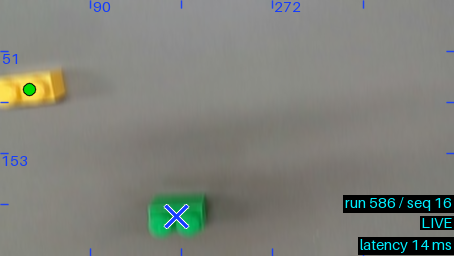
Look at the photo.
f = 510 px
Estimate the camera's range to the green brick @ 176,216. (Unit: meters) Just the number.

0.578

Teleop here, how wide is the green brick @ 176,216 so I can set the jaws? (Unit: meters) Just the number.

0.065

